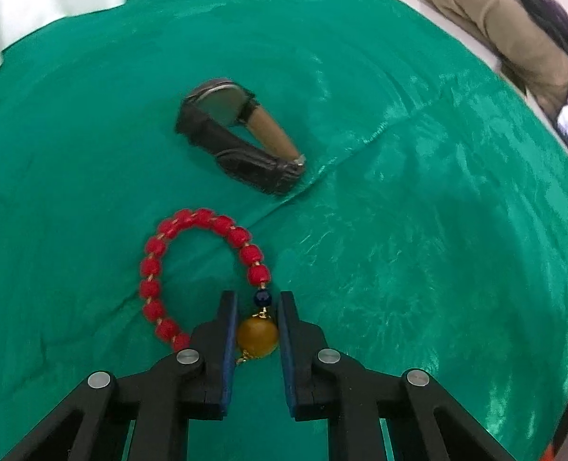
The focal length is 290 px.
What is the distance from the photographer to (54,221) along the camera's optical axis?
0.402 feet

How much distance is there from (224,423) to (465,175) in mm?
230

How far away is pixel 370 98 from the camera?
21.0cm

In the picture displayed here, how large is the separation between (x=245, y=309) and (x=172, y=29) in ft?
0.850

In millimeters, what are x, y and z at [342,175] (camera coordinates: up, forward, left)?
(32, 168, -35)

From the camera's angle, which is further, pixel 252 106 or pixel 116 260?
pixel 252 106

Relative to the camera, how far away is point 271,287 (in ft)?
0.436

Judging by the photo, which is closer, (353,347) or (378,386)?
(378,386)

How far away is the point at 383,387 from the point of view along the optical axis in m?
0.071

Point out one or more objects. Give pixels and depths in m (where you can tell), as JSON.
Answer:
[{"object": "large amber bead", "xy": [257, 338], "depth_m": 0.110}, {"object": "red bead bracelet", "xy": [182, 244]}, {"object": "green cloth", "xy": [423, 244], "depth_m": 0.159}, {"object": "black wristwatch", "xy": [238, 145], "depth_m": 0.135}]

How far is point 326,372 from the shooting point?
0.241 feet

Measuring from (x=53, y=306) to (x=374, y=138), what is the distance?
0.716 feet

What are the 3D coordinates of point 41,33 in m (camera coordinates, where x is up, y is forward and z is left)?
(0.245, 0.197, 0.288)

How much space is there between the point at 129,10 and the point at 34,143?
0.215 meters

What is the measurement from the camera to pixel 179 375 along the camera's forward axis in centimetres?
6.8

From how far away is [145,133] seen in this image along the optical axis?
6.18 inches

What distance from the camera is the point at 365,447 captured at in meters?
0.048

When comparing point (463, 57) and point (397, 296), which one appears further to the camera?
point (463, 57)
